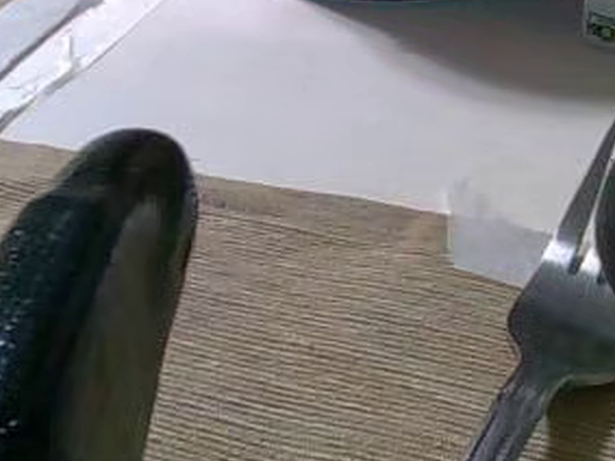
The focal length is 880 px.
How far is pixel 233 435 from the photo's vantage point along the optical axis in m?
0.153

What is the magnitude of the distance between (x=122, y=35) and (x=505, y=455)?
18.8 cm

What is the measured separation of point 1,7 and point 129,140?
0.220m

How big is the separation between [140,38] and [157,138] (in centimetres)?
18.5

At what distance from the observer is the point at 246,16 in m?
0.286

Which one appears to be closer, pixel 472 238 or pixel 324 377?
pixel 324 377

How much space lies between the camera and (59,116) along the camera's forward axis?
239 millimetres

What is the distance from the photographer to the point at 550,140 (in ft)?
0.724

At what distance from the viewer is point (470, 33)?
269 mm

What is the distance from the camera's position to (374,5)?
0.950ft

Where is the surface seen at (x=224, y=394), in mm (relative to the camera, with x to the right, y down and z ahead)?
(-15, 28, 160)

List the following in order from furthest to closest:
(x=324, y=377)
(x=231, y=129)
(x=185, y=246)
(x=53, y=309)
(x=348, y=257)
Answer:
1. (x=231, y=129)
2. (x=348, y=257)
3. (x=324, y=377)
4. (x=185, y=246)
5. (x=53, y=309)

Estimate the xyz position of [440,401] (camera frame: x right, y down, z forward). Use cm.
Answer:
(2.3, 2.9, 15.8)

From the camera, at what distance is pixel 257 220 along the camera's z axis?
0.198 meters

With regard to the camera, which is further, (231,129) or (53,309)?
(231,129)

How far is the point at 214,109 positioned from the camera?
9.42 inches

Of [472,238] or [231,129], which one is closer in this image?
[472,238]

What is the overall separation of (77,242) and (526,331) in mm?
113

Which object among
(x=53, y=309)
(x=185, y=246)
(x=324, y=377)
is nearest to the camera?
(x=53, y=309)

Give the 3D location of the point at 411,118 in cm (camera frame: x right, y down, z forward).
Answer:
(2.8, -3.0, 23.1)

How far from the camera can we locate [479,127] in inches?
8.95

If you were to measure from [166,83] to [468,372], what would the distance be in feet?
0.434

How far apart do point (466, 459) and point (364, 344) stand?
3.0 centimetres
